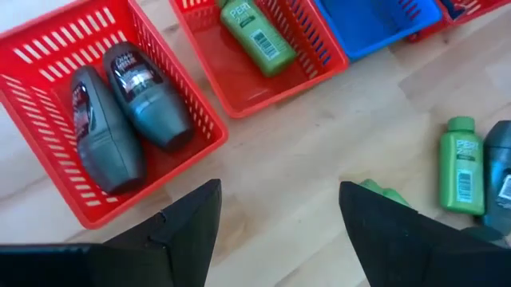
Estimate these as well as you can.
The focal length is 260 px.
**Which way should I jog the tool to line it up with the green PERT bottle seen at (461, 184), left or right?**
right

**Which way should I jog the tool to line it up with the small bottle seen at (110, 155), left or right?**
left

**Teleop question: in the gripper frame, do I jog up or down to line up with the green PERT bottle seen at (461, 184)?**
down

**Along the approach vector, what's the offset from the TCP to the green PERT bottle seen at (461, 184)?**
about 4.8 in

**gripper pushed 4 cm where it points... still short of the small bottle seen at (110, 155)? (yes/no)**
yes

